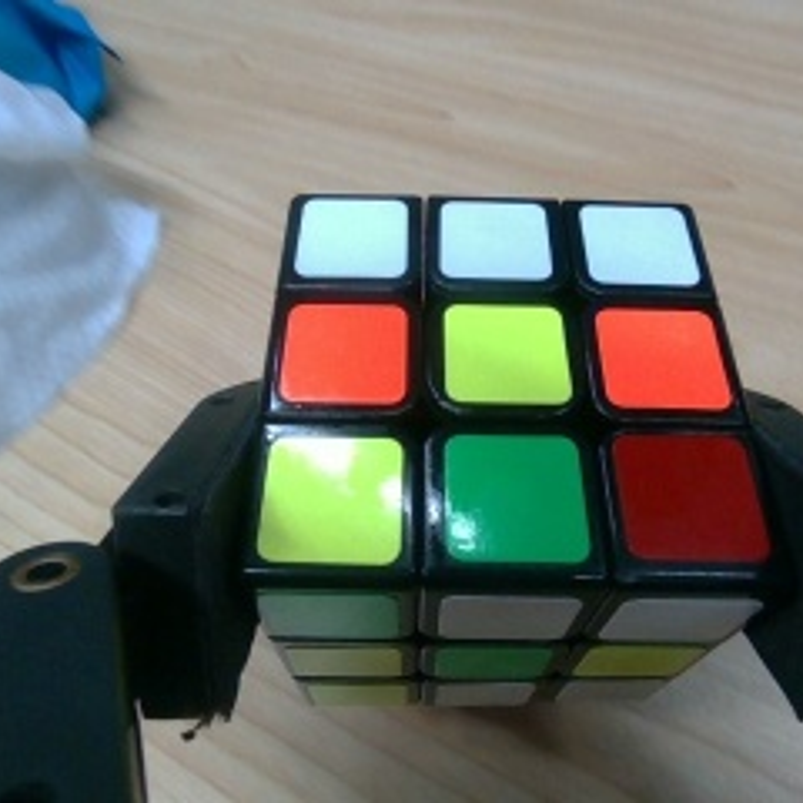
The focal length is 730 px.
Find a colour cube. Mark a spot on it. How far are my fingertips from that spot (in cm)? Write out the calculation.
Where the fingertips would meet: pixel (471, 443), depth: about 11.2 cm
Colour cube: pixel (510, 550), depth: about 7.3 cm
Forward = object depth - fingertip depth = 7.3 - 11.2 = -3.9 cm
Right of the fingertips: about 0.1 cm
Down from the fingertips: about 0.8 cm
Total distance = sqrt(forward^2 + right^2 + down^2) = sqrt((-3.9)^2 + 0.1^2 + 0.8^2) = 4.0 cm
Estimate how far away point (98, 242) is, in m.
0.231
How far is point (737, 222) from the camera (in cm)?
21.4
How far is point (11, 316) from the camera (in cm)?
21.6
